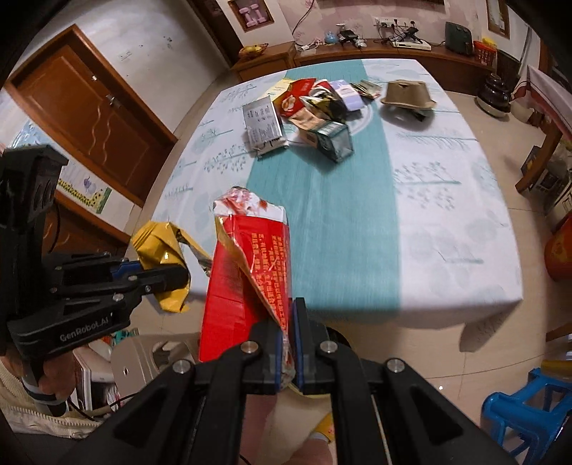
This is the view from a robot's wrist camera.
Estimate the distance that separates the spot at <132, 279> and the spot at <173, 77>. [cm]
About 292.2 centimeters.
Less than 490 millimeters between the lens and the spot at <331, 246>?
yes
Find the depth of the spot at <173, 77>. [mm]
Close to 1779 millimeters.
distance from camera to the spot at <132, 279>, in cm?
It's about 12.4 centimeters away.
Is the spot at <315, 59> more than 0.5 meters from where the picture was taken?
yes
